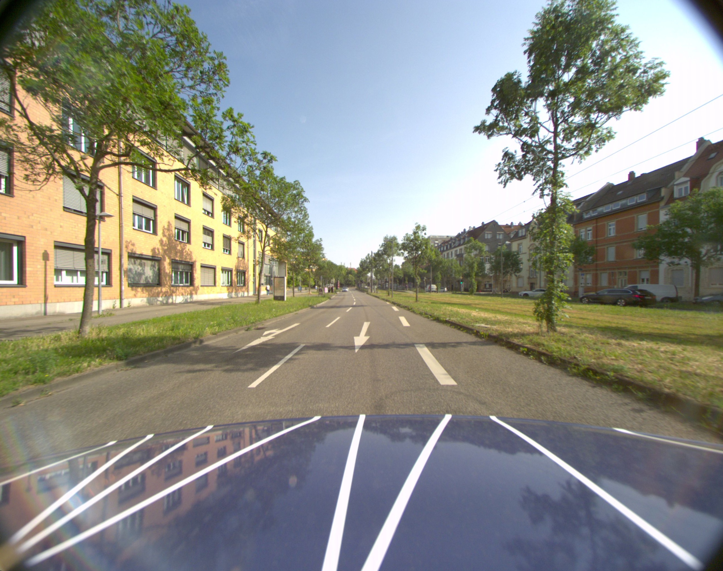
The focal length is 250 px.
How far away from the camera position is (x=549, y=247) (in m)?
6.54

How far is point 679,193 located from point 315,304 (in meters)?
43.2

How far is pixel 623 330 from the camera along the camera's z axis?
29.0 ft

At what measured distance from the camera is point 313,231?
3172 cm

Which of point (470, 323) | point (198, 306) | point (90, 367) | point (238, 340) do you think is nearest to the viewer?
point (90, 367)

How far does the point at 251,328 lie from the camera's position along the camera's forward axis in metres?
9.53

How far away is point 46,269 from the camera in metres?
11.1

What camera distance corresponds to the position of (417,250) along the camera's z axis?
18.9m

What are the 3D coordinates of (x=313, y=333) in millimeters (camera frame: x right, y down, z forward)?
(-1763, 1636, 9107)

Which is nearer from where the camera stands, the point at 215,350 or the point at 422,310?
the point at 215,350

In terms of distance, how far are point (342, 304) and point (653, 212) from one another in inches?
1548

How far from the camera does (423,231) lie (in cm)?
1970

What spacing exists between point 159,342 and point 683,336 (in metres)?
15.3

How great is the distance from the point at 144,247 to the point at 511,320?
70.6 ft

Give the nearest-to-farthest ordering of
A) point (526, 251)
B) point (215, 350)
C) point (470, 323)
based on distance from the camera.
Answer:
point (215, 350)
point (470, 323)
point (526, 251)

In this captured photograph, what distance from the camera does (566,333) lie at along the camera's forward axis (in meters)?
7.95

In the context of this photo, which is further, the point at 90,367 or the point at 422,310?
the point at 422,310

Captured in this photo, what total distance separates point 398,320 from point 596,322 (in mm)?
8228

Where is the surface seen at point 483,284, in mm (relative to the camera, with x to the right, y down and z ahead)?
(34737, -1184, 73109)

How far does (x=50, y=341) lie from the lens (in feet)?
21.0

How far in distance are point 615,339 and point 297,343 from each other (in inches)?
357

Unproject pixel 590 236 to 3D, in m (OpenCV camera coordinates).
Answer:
(34.79, -7.94, 38.84)

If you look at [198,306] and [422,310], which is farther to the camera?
[198,306]
